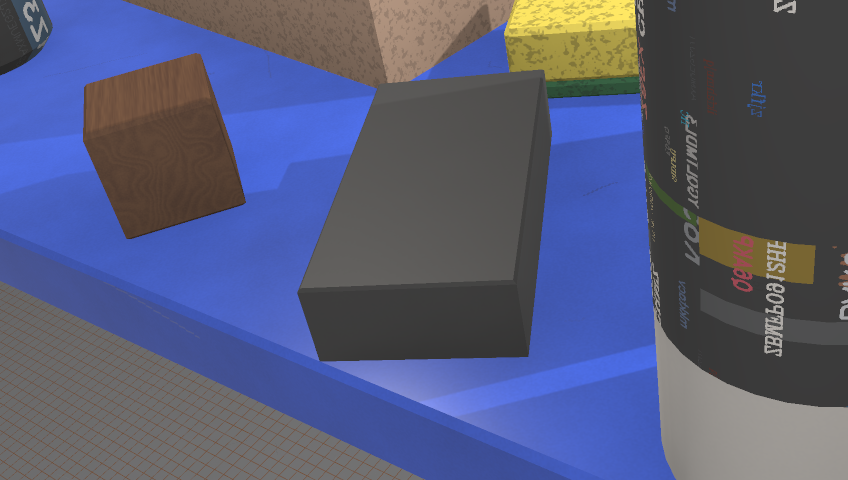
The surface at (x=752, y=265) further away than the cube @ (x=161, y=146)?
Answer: nope
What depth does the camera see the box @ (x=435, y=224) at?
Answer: 10 inches
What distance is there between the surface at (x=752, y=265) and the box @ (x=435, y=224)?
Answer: 4 inches
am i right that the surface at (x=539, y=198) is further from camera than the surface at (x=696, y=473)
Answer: yep
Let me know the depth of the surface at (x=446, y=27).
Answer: 15 inches
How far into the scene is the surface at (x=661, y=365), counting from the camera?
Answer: 8 inches
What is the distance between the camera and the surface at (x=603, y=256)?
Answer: 11 inches
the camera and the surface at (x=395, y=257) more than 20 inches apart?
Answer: nope
